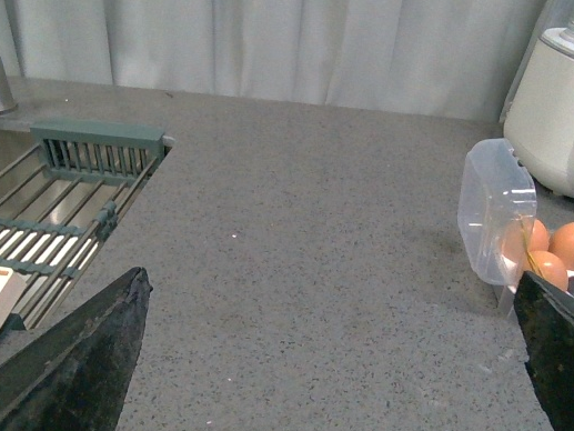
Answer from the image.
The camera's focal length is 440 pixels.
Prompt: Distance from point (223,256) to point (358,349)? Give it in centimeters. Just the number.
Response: 15.3

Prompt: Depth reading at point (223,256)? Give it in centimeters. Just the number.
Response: 42.1

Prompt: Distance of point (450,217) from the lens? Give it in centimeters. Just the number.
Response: 49.7

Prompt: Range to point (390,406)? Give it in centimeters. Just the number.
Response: 30.4

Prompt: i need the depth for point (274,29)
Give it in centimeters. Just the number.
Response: 68.0

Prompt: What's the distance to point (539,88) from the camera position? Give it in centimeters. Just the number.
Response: 53.7

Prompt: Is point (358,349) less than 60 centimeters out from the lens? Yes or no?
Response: Yes.

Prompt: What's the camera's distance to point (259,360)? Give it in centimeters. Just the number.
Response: 32.7

